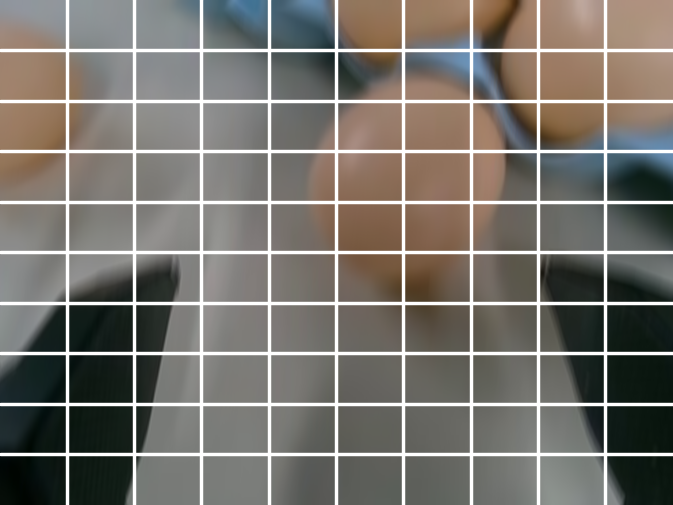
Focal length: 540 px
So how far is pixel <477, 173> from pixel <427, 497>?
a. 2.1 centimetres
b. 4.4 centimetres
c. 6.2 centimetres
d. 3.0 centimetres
c
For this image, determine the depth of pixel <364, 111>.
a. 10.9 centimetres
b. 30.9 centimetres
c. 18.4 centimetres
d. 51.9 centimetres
a
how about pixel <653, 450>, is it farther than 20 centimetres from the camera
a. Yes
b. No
b
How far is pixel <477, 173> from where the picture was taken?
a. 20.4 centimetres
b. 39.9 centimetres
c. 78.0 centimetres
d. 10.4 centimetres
d
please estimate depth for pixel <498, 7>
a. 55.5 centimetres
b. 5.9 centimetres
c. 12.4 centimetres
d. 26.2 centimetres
c
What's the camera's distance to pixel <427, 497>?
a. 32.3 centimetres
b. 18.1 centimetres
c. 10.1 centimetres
c
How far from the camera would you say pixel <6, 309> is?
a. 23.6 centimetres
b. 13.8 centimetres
b
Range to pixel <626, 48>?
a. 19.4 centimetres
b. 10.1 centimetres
b
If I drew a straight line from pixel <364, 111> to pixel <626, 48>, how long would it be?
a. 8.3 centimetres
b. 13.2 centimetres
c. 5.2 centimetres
c
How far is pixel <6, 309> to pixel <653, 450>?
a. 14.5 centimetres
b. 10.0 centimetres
a
